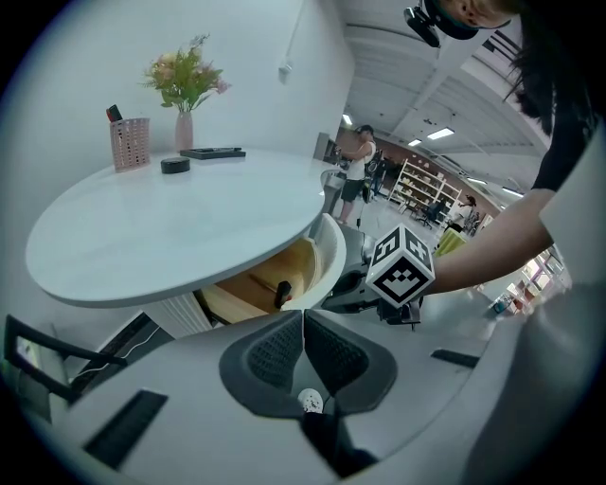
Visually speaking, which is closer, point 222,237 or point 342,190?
point 222,237

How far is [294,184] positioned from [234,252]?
0.186m

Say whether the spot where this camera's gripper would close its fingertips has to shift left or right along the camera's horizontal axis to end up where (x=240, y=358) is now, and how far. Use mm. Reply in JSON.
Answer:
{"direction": "left", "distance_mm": 35}

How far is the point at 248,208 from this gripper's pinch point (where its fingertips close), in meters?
0.101

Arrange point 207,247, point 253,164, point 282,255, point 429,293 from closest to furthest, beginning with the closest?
point 207,247 < point 429,293 < point 253,164 < point 282,255

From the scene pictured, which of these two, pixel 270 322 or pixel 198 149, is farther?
pixel 198 149

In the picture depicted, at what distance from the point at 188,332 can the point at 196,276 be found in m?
0.313

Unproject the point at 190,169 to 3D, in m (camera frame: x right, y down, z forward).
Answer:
(-0.203, -0.125, 0.207)

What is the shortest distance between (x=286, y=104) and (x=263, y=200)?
1177 mm

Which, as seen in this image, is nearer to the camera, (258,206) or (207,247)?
(207,247)

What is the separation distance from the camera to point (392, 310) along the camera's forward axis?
180 mm

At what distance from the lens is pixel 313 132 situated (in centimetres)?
145.2

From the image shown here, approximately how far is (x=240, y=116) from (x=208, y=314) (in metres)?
0.883

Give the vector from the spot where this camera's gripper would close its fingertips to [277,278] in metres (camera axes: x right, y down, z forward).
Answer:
(-0.071, 0.052, 0.245)

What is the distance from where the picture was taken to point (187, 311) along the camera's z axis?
188 millimetres

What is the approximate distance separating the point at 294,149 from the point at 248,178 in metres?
1.286

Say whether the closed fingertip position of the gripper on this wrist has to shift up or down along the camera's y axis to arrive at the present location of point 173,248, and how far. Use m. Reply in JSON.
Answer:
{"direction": "up", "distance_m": 0.047}

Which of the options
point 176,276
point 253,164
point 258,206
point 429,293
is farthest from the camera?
point 253,164

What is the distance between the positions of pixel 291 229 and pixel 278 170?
9.59 inches

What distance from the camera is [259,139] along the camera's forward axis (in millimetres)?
814

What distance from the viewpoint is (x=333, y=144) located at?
1885 millimetres

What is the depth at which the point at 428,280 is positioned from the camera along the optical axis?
13.6 cm

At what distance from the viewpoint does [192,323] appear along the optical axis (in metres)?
0.210

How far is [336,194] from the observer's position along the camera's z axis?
2047 mm

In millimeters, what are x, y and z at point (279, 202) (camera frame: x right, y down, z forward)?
(-25, -39, 155)

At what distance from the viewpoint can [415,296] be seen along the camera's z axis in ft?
0.598

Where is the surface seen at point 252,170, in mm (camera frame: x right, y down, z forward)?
(-99, -132, 260)
